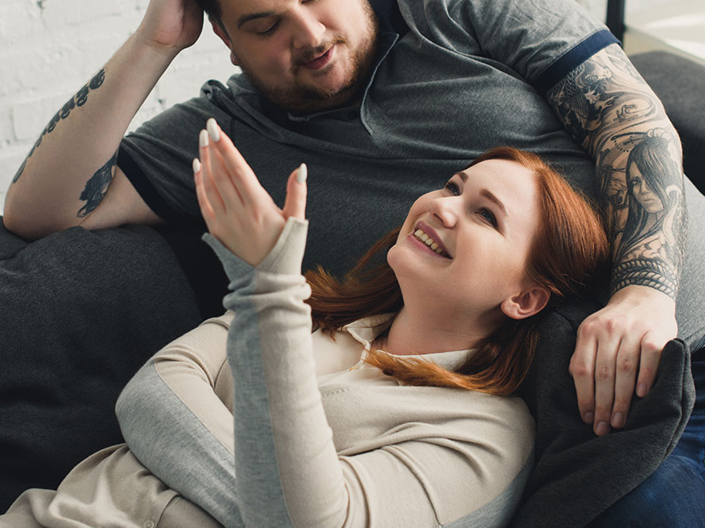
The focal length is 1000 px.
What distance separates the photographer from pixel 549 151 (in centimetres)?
156

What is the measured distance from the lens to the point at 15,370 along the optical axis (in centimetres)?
140

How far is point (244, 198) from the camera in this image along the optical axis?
2.96 feet

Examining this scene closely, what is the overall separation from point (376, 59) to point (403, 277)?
0.56 m

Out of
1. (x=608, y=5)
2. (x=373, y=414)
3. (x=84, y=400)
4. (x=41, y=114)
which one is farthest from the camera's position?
(x=608, y=5)

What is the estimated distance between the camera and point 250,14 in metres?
1.56

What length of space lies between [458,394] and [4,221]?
887 mm

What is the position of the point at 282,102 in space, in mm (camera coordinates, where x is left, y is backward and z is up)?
(120, -1686, 275)

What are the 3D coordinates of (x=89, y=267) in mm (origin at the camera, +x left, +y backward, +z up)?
(404, -1512, -6)

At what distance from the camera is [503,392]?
125cm

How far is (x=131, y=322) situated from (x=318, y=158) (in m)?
0.42

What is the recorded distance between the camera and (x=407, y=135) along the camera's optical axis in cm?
162

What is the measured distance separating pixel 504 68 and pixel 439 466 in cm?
75

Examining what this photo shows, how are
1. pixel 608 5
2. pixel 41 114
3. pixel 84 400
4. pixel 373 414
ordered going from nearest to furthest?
pixel 373 414
pixel 84 400
pixel 41 114
pixel 608 5

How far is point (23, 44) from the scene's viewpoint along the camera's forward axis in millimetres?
2188

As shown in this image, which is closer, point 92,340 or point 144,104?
point 92,340

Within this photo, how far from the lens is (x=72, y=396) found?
1452 mm

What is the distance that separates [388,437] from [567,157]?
621mm

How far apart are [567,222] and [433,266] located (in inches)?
7.4

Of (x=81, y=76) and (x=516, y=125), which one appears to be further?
(x=81, y=76)

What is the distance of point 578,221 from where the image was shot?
1.31 metres

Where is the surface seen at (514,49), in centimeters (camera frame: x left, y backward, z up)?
(-26, -162, 35)

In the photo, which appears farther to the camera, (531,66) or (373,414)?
(531,66)
